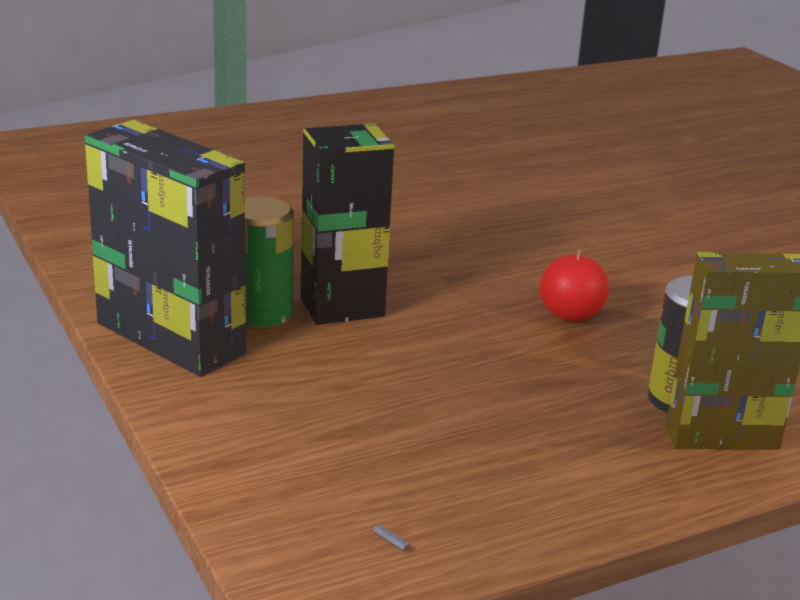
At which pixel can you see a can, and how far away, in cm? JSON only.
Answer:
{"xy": [268, 262], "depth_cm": 124.9}

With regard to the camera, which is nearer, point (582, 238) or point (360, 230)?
point (360, 230)

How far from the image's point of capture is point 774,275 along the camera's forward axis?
1058 millimetres

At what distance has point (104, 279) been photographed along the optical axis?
1.25 m

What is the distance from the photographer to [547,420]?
45.93 inches

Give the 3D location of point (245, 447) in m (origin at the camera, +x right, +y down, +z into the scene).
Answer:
(-0.135, 0.128, 1.103)

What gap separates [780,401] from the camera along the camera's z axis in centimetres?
111.8

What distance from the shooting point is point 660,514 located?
1.05 m

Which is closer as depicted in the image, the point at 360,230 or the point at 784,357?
the point at 784,357

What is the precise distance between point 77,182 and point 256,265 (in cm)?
44.9

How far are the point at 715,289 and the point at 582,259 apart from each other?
271mm

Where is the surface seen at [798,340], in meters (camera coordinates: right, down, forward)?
(0.343, 0.035, 1.089)

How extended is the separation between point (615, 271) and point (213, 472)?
1.914 ft

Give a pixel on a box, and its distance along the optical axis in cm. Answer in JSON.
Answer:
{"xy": [345, 222], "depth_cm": 125.7}

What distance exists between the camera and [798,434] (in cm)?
116.8

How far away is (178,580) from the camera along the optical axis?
223.2 centimetres

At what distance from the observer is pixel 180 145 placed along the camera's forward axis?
117.3cm

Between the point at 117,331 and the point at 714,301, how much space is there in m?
0.58
